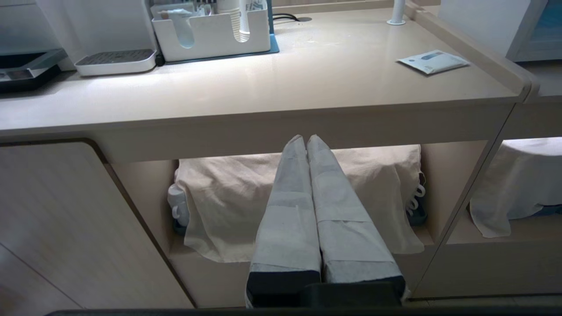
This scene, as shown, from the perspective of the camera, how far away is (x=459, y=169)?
2.299 ft

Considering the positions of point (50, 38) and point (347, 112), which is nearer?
point (347, 112)

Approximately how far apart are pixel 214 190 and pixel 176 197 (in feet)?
0.366

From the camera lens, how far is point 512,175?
0.806m

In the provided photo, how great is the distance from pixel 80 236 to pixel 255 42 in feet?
2.265

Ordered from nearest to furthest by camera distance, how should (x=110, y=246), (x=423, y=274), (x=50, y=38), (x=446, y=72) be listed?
(x=446, y=72) → (x=50, y=38) → (x=110, y=246) → (x=423, y=274)

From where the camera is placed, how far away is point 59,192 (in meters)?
0.640

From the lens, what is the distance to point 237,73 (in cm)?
66.2

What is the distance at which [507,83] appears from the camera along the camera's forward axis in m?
0.533

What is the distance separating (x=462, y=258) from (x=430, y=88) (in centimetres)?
63.6

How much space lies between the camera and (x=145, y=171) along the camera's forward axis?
756 mm

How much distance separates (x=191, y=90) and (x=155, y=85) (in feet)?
0.316

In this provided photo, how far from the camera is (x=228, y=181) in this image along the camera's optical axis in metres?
0.852

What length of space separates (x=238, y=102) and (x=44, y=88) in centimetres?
49.9

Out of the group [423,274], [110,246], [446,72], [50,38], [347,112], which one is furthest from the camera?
[423,274]

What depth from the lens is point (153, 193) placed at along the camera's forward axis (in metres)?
0.789

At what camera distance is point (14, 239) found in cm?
76.0

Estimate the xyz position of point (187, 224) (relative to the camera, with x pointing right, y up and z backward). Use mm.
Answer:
(-290, -197, -885)

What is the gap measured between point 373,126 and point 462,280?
2.661ft

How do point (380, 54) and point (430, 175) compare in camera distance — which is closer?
point (380, 54)

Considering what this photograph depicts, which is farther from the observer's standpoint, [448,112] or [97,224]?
[97,224]

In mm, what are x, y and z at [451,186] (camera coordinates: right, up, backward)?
(444, -64, -738)

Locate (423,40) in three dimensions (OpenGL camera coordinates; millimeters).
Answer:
(380, 324, -757)
